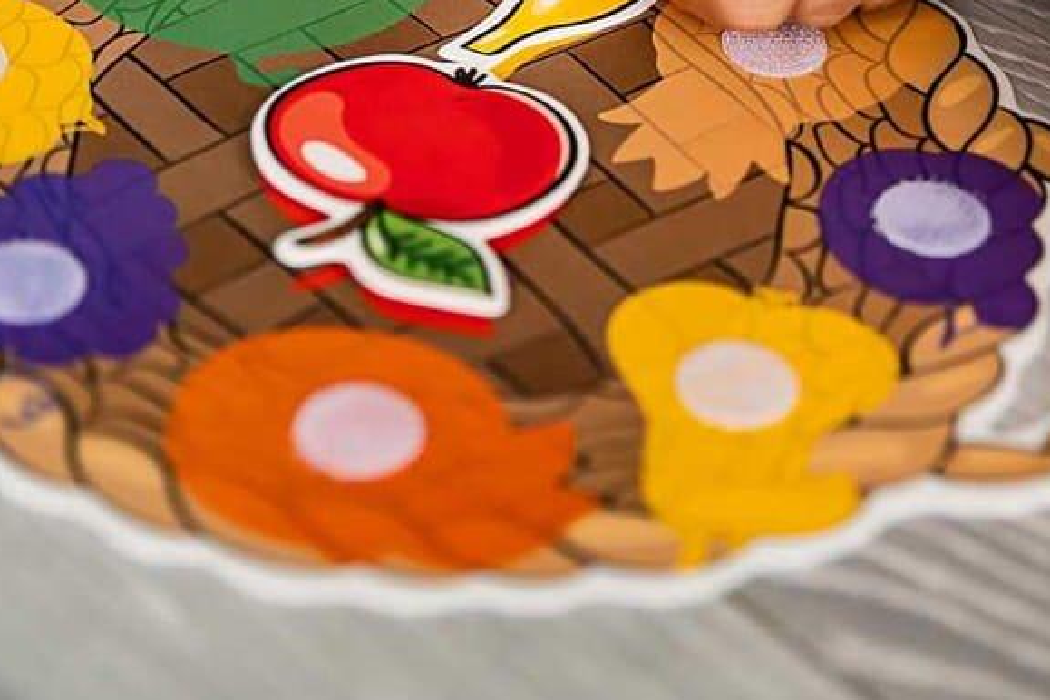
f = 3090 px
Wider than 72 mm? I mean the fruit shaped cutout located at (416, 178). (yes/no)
no
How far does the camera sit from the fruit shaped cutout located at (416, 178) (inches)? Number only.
19.8
